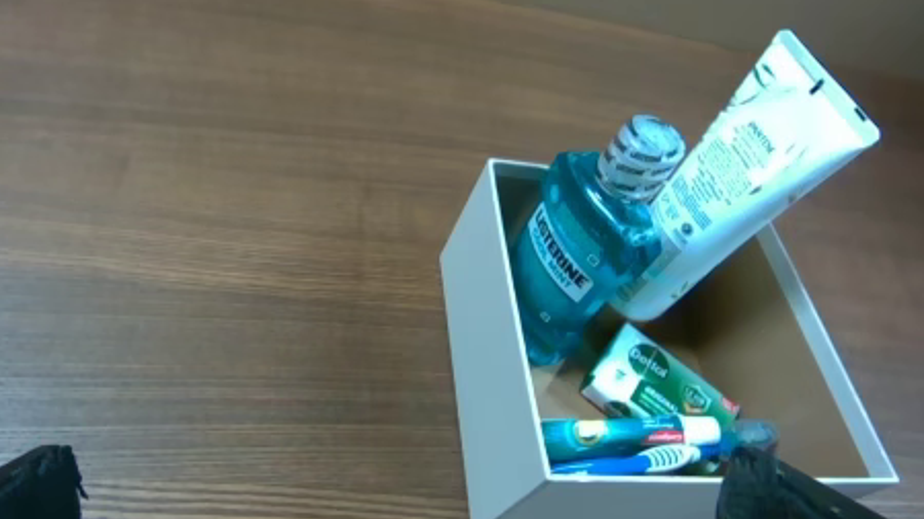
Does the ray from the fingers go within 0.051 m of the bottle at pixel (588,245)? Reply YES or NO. NO.
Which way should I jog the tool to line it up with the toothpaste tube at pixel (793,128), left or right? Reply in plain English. Relative to the gripper, the toothpaste tube at pixel (793,128) is on the right.
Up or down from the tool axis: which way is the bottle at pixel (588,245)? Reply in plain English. In gripper coordinates, pointing straight at the bottle at pixel (588,245) requires the gripper to move down.
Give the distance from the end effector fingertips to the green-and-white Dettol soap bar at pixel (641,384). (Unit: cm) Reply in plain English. The separation between the fingertips and the green-and-white Dettol soap bar at pixel (641,384) measures 34.7 cm.
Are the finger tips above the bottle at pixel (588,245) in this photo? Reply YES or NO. NO.
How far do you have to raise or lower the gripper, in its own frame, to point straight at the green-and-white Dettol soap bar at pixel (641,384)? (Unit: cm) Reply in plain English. The gripper's vertical error to the green-and-white Dettol soap bar at pixel (641,384), expressed in its own frame, is 18.3 cm down.
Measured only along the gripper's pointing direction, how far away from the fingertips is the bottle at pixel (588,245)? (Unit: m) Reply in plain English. Along where the gripper points, the separation between its tips and the bottle at pixel (588,245) is 0.240 m.
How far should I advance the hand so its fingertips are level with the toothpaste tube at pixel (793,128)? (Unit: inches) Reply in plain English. Along the gripper's pointing direction, the toothpaste tube at pixel (793,128) lies ahead of the fingertips by 9.6 in.
